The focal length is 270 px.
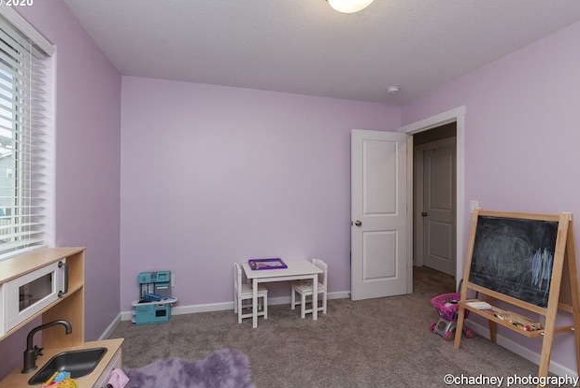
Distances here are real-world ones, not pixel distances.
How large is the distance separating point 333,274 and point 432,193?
2530 mm

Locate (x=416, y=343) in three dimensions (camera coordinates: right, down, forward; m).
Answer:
(1.06, 1.26, 2.33)

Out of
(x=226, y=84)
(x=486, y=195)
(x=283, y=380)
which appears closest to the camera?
(x=283, y=380)

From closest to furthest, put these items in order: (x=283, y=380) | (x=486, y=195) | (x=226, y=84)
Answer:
1. (x=283, y=380)
2. (x=486, y=195)
3. (x=226, y=84)

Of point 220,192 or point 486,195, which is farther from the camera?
point 220,192

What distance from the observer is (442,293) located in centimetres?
350

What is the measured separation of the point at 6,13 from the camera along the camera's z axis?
126cm

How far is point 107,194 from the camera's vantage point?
2.44 meters

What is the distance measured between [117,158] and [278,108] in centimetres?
175

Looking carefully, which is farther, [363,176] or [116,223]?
[363,176]

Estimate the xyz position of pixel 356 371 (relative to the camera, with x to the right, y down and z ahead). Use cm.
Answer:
(47, 126, 196)

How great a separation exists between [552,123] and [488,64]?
80cm

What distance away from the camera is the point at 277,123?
316 centimetres

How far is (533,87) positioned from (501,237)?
1178 mm

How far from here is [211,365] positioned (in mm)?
2006

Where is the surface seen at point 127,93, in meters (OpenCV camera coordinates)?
(-1.63, -1.01, 2.74)

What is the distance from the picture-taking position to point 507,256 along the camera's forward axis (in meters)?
2.07

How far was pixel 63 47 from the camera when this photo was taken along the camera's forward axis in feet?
5.69

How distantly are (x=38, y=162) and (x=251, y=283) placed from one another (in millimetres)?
2048

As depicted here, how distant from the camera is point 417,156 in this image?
196 inches

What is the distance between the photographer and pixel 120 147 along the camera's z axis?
2.71 m

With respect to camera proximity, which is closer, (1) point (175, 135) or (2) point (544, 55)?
(2) point (544, 55)

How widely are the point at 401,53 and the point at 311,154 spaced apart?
4.53 feet
